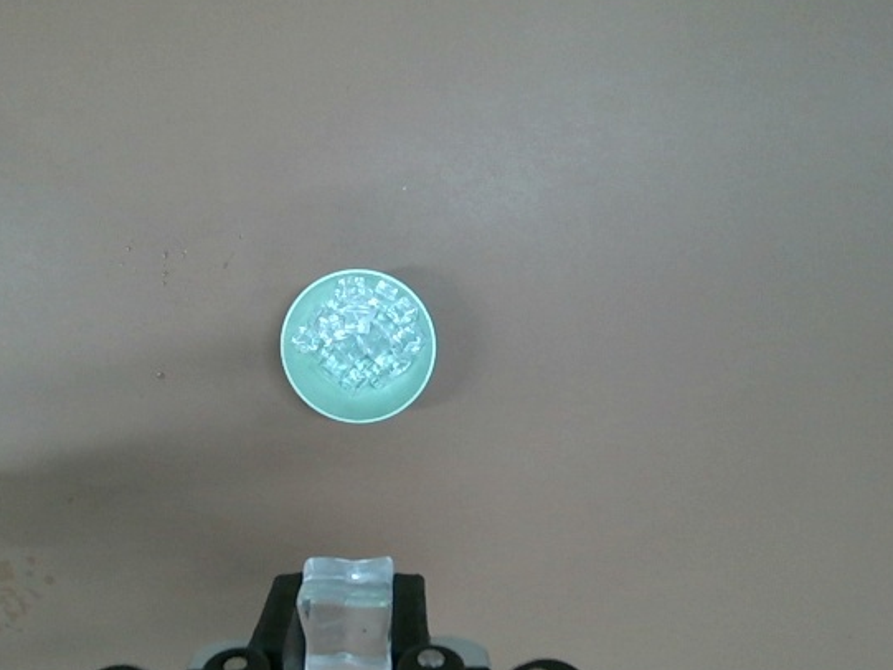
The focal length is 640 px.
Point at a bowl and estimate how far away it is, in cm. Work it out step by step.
Position in the image: (299, 375)
Endpoints: (279, 346), (436, 346)
Span in the image = 436 − 279 = 157 px
Physical span ≈ 13.7 cm
Depth = focal length × physical span / span in the image = 640 × 13.7 / 157 = 55.8 cm
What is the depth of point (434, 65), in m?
0.55
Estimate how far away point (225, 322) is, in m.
0.60
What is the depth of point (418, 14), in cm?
54.1
